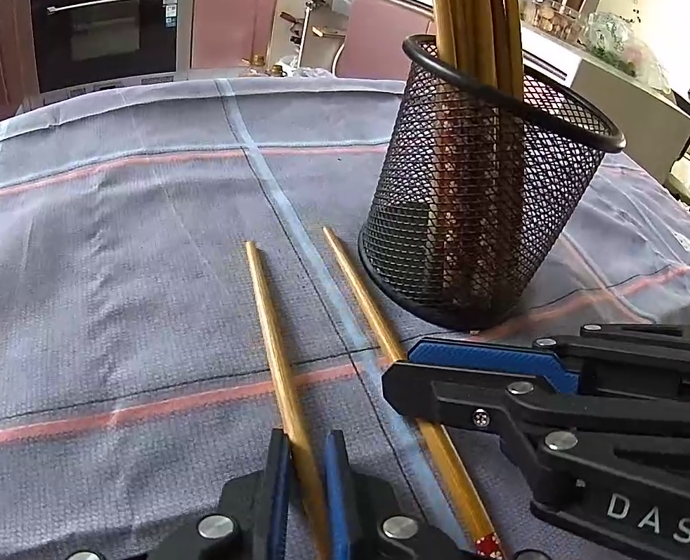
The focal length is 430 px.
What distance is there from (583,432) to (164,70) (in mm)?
2460

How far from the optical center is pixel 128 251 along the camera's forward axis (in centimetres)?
16.8

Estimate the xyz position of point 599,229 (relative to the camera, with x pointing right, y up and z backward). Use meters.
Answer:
(0.186, 0.042, -0.277)

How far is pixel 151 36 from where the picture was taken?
5.968 ft

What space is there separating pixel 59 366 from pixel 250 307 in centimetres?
7.5

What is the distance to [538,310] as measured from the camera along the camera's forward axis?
196 millimetres

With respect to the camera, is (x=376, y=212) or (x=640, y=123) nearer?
(x=376, y=212)

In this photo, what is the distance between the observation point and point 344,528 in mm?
75

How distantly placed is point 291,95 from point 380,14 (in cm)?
99.0

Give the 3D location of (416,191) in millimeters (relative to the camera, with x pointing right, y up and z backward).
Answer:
(26, 33, -157)

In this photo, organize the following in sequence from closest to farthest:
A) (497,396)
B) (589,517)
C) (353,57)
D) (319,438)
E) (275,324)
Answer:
(589,517) < (497,396) < (319,438) < (275,324) < (353,57)

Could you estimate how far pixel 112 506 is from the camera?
97 mm

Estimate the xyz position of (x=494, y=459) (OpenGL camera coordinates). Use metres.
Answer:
(0.054, -0.061, -0.136)

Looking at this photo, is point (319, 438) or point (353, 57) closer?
point (319, 438)

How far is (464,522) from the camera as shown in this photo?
11.7 cm

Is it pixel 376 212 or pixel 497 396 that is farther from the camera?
pixel 376 212

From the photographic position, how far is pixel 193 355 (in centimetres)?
14.0

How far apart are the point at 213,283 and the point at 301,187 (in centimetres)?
8.4

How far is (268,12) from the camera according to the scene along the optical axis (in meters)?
1.88

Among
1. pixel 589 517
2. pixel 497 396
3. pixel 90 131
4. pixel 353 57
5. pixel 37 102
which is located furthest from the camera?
pixel 37 102

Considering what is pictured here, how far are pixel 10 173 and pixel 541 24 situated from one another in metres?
1.03

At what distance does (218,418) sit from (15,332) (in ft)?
0.28

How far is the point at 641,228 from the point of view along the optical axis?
0.31 m
